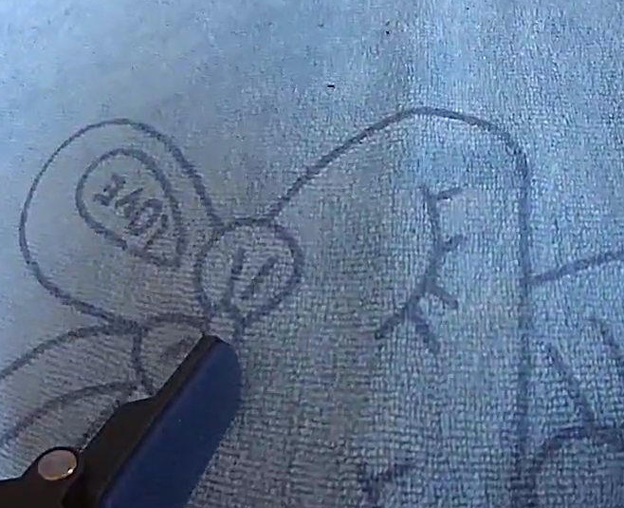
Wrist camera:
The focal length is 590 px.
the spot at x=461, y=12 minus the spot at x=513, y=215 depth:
34 mm
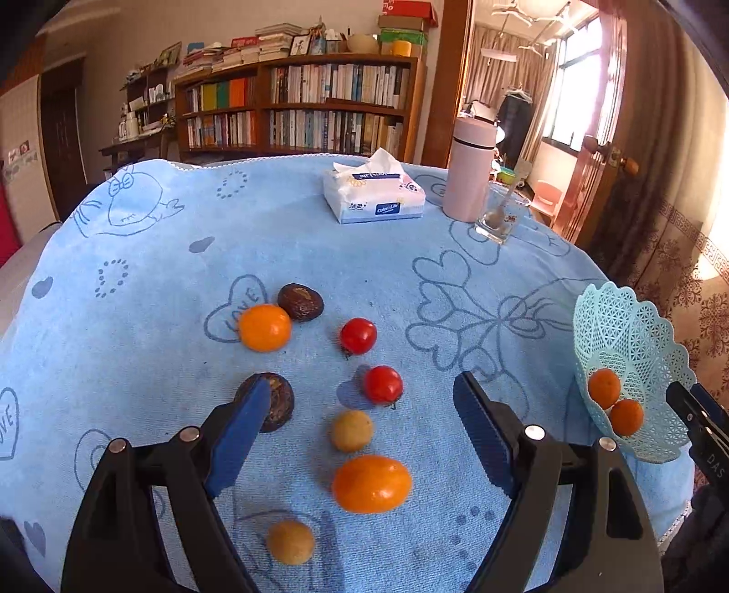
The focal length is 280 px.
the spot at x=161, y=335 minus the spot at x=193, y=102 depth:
-1097 mm
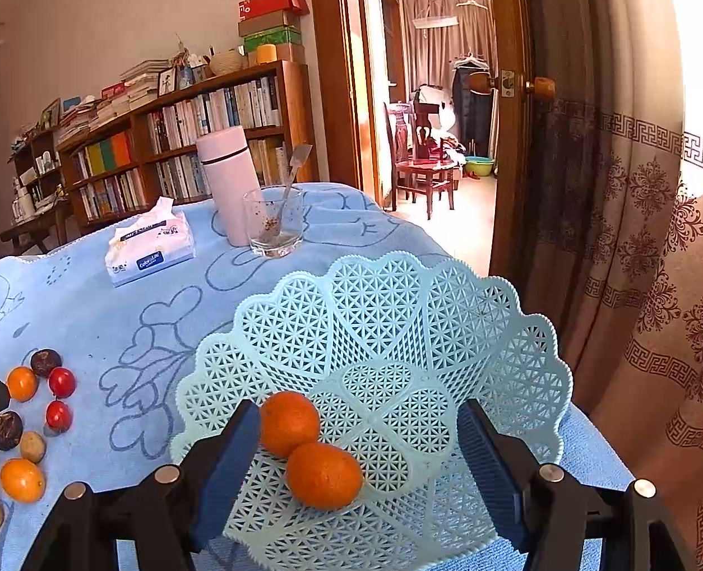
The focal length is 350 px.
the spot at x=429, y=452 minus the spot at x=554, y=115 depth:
-575 mm
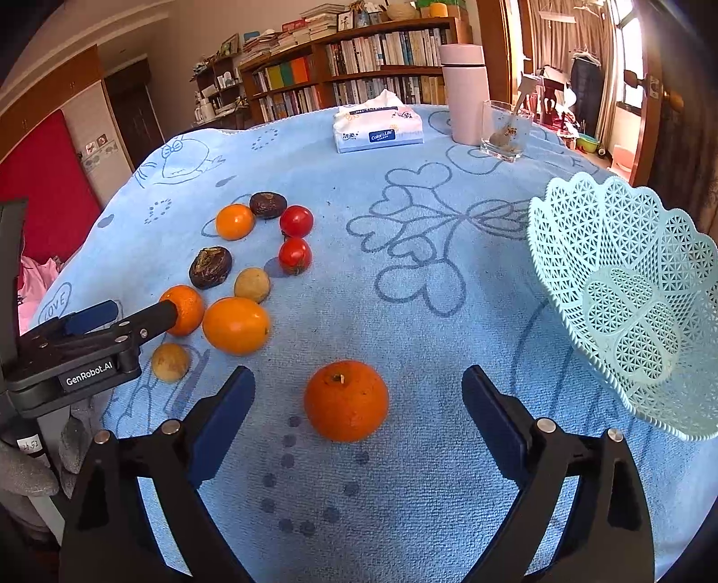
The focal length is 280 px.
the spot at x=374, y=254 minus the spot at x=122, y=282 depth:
-42 mm
